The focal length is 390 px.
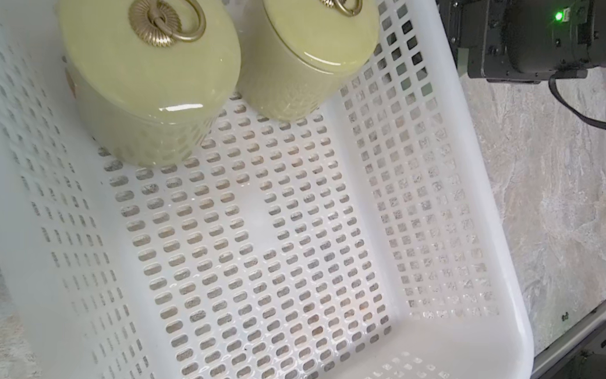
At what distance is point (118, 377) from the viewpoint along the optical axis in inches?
7.33

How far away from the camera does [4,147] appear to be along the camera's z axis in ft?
0.551

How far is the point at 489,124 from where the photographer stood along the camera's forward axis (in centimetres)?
42.4

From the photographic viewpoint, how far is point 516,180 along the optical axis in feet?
1.407

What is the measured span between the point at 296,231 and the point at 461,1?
214mm

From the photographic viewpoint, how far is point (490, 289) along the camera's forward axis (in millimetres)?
273

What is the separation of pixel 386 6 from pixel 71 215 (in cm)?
23.1

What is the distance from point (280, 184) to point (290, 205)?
1.8 cm

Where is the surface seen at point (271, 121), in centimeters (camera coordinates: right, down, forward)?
(-2.2, -4.7, 31.6)

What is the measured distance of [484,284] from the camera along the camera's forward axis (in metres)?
0.275

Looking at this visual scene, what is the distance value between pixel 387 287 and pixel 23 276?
0.257 metres

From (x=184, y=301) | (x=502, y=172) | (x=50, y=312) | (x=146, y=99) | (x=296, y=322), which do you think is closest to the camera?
(x=50, y=312)

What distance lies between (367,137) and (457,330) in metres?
0.165

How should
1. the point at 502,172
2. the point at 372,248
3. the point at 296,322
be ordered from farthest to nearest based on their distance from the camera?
the point at 502,172 > the point at 372,248 > the point at 296,322

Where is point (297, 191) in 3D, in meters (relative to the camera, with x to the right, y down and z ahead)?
(-0.003, 0.003, 0.315)

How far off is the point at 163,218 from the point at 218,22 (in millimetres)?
128

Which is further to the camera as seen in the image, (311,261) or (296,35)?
(311,261)

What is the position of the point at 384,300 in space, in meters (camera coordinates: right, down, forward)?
(0.072, 0.092, 0.329)

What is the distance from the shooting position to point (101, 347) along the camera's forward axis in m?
0.180

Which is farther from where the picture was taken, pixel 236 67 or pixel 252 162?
pixel 252 162

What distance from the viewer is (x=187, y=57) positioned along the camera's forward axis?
0.656 feet

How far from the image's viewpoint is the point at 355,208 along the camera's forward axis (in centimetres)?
33.4

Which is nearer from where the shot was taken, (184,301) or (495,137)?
(184,301)
